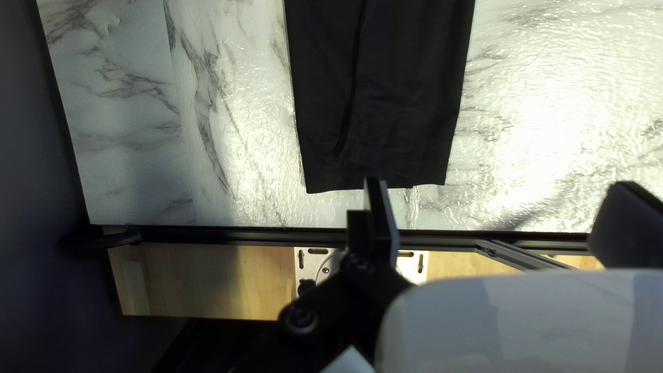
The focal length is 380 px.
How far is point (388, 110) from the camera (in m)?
0.454
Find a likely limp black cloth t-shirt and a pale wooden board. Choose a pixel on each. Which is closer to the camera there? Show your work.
Likely limp black cloth t-shirt: at (378, 49), depth ~ 43.3 cm
Pale wooden board: at (217, 281), depth ~ 57.4 cm
Comparison: 43.3 < 57.4
Closer to the camera: likely limp black cloth t-shirt
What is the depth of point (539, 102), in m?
0.443
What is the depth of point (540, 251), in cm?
49.4
